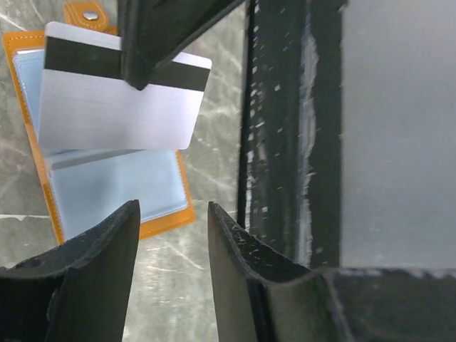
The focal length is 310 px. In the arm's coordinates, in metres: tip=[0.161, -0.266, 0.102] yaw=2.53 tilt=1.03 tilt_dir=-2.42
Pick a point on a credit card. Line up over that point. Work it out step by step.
Credit card: at (99, 114)
Going straight down, the gripper lands at: (132, 206)
Offset right in the picture ≈ -0.036 m
Offset up in the picture ≈ 0.043 m
Picture right, in the arm's axes = (cos(yaw), sin(yaw)) = (cos(2.53), sin(2.53)) = (-0.819, 0.574)
Picture up, in the arm's axes = (-sin(yaw), cos(yaw)) = (-0.574, -0.819)
Move = offset right × picture right + offset up × picture up = -0.036 × (-0.819, 0.574) + 0.043 × (-0.574, -0.819) = (0.005, -0.056) m
Goal = tip + move = (0.161, -0.266) + (0.005, -0.056) = (0.166, -0.322) m
Length of the move = √(0.005² + (-0.056)²) = 0.056 m
Already lined up (within 0.02 m)? 0.056 ≥ 0.02, so no
